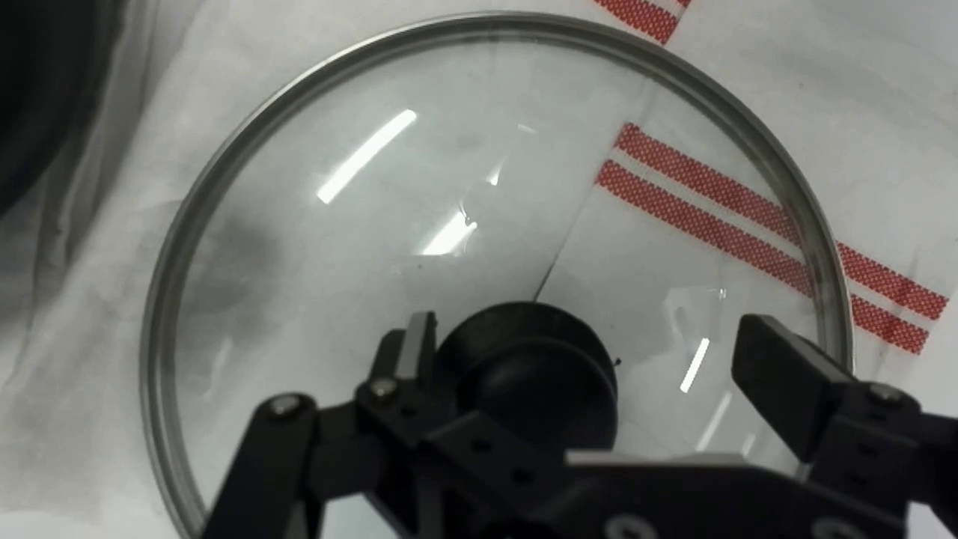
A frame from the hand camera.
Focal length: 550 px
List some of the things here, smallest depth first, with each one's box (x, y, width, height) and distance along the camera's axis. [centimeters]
1. black pot: [0, 0, 120, 215], 15.8 cm
2. white red striped towel: [0, 0, 951, 538], 19.8 cm
3. glass pot lid: [142, 13, 710, 522], 20.1 cm
4. white red striped towel: [595, 0, 363, 381], 20.7 cm

